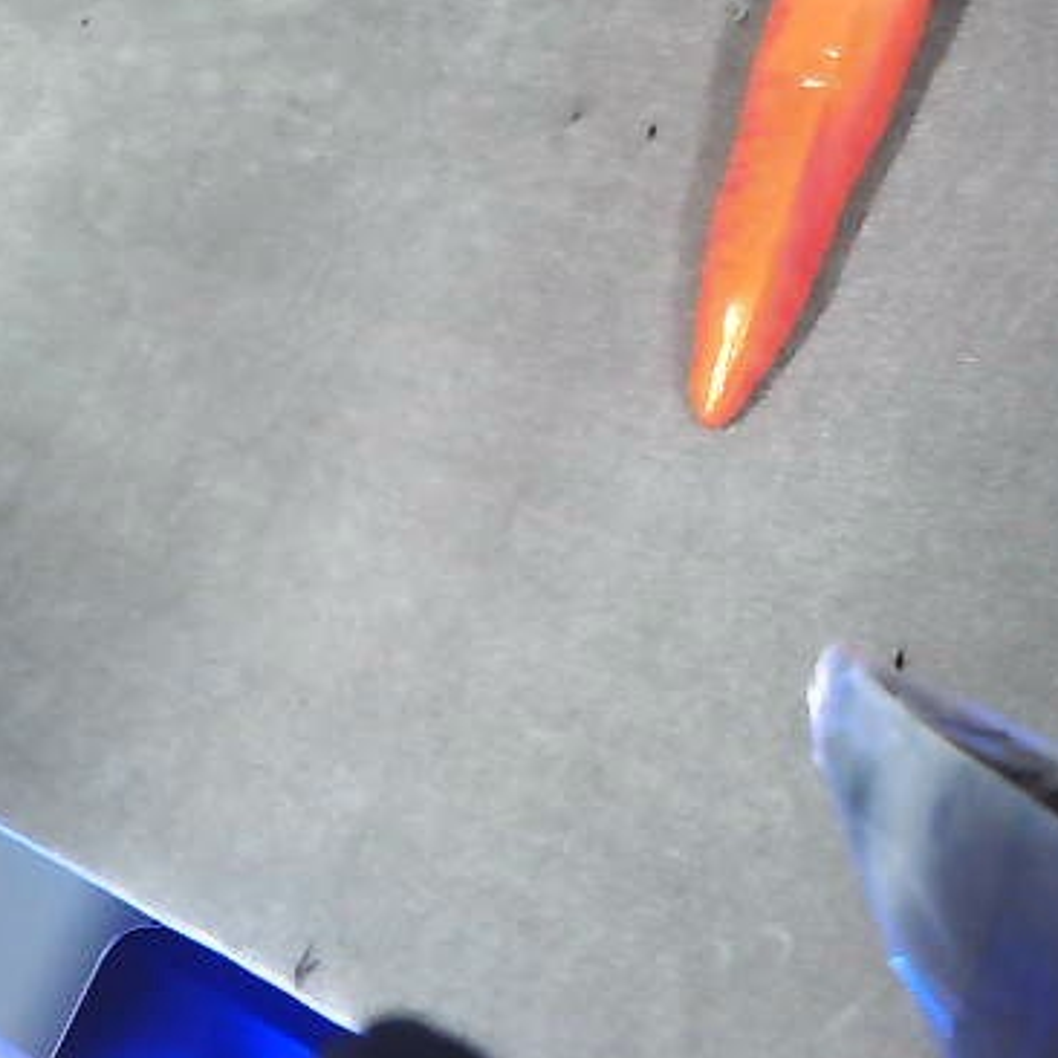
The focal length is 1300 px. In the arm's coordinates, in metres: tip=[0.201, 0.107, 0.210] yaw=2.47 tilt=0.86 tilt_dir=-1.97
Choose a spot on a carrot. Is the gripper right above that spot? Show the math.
Carrot: at (816, 134)
Where the gripper would land: (617, 902)
Offset right in the image ≈ 0.068 m
Offset up in the image ≈ 0.178 m
Image right, in the arm's axes = (cos(yaw), sin(yaw)) = (cos(2.47), sin(2.47)) = (-0.783, 0.622)
Image up, in the arm's axes = (-sin(yaw), cos(yaw)) = (-0.622, -0.783)
Move = offset right × image right + offset up × image up = 0.068 × (-0.783, 0.622) + 0.178 × (-0.622, -0.783) = (-0.164, -0.097) m
Target = tip + move = (0.201, 0.107) + (-0.164, -0.097) = (0.037, 0.010) m
Length of the move = √((-0.164)² + (-0.097)²) = 0.191 m
Lined up (within 0.02 m)? 0.191 ≥ 0.02, so no
